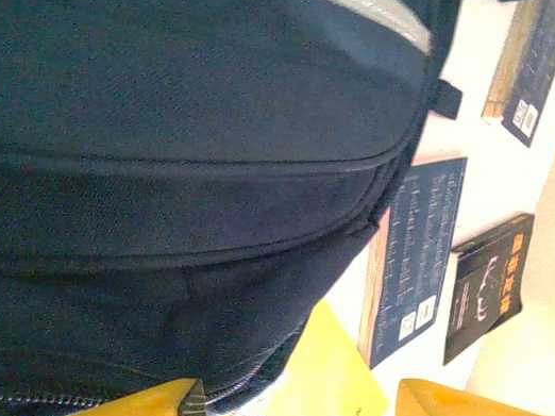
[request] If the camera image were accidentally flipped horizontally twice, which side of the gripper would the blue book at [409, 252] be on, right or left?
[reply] right
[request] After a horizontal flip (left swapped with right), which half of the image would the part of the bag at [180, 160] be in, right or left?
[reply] right
